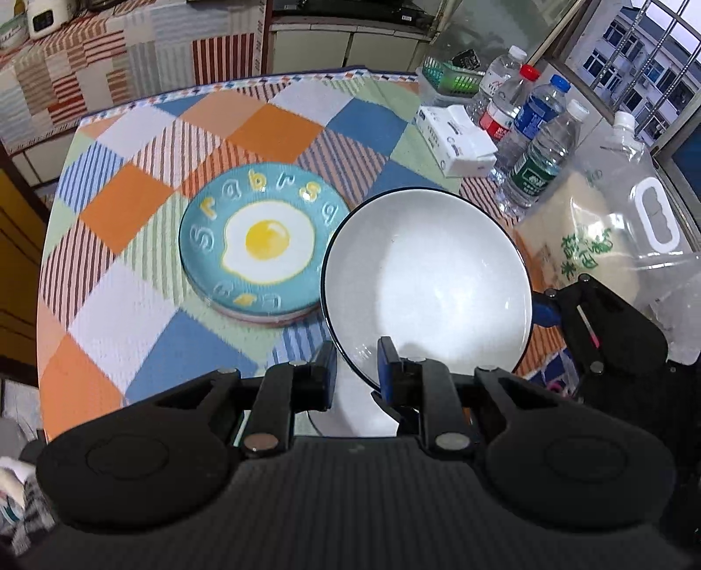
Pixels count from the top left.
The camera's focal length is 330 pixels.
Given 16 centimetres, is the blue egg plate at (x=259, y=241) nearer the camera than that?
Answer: No.
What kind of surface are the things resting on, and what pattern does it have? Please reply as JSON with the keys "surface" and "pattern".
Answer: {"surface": "table covered with a cloth", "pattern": "multicoloured patchwork diamonds, some plain and some striped"}
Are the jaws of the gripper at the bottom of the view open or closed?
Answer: They are partly open, with a gap between the fingers.
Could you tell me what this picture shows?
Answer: A black gripper reaches over a table with a colourful patchwork cover, where there is a white bowl with a dark rim, a teal plate with a fried egg design, and some bottles, a tissue pack and a bag near a window.
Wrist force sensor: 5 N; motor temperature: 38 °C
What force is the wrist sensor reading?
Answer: It reads 5 N.
